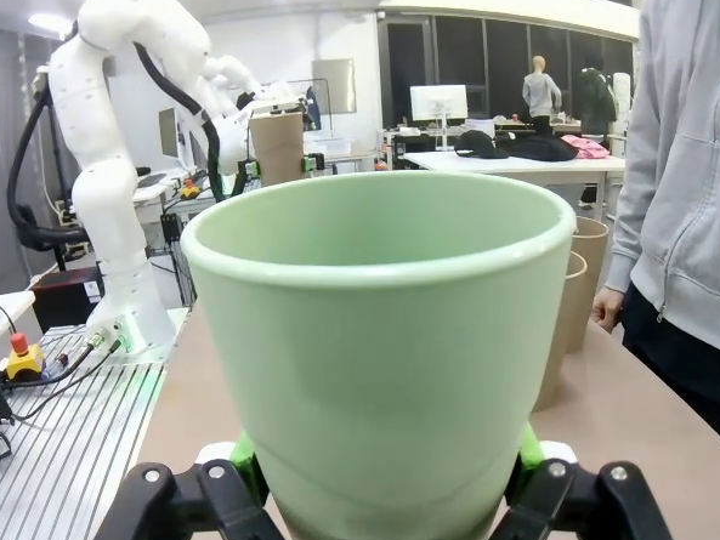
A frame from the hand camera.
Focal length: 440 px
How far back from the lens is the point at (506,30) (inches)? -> Estimated at 207.2in.
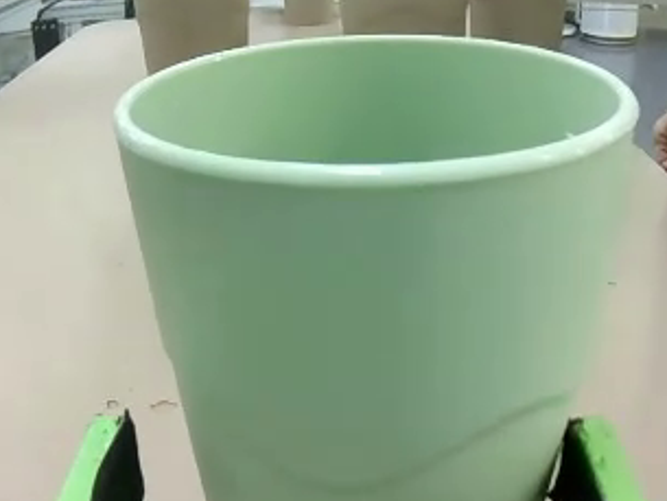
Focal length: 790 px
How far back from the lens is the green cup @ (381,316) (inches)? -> Estimated at 3.3in.
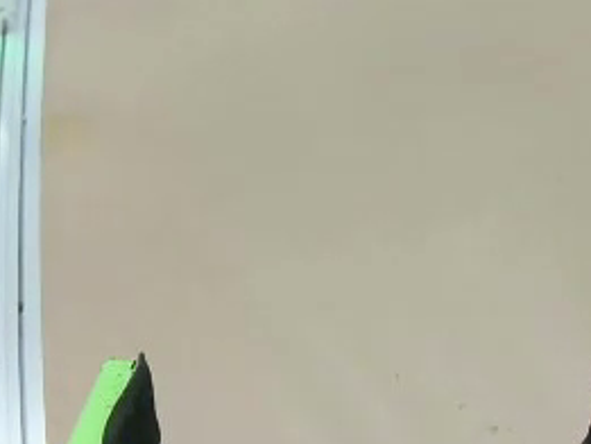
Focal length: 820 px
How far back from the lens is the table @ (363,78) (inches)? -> Estimated at 25.4in.
